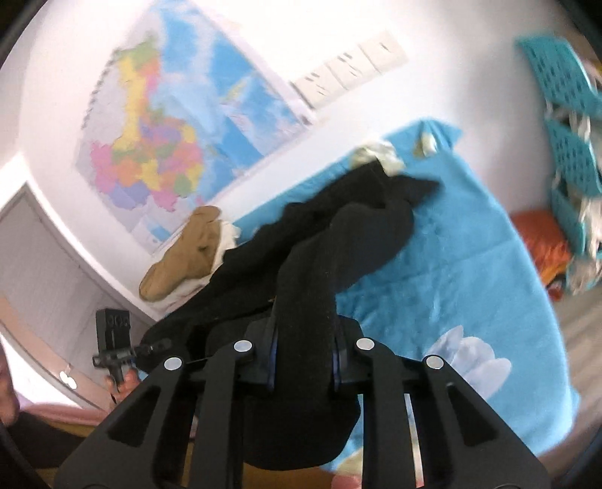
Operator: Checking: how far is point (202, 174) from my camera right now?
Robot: 60.2 centimetres
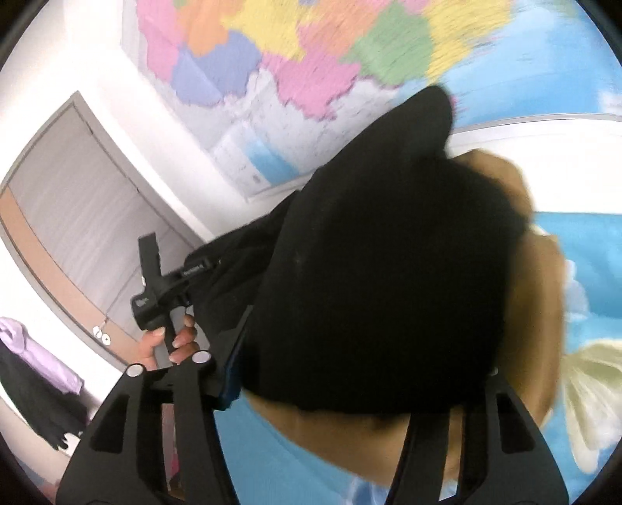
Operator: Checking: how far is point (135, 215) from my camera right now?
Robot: 88.0 centimetres
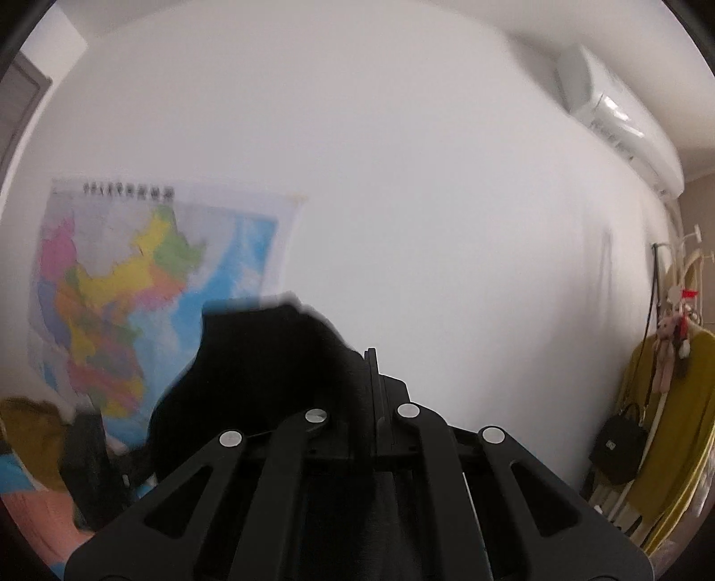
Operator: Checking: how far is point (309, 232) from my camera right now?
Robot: 53.1 centimetres
